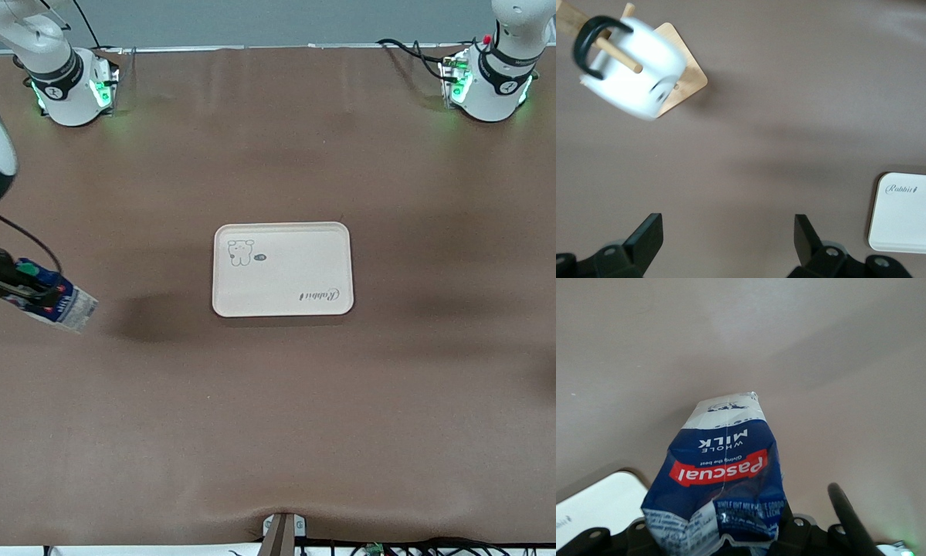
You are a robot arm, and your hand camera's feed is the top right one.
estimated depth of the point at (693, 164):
55.3 centimeters.
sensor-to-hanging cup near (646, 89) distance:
24.1 centimeters.
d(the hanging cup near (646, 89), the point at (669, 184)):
36.3 centimeters.
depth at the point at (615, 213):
55.7 centimeters.
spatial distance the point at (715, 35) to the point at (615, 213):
49.7 centimeters.
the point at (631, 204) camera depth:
55.6 centimeters.
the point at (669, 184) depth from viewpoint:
55.6 centimeters.
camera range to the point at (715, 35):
51.5 centimeters.
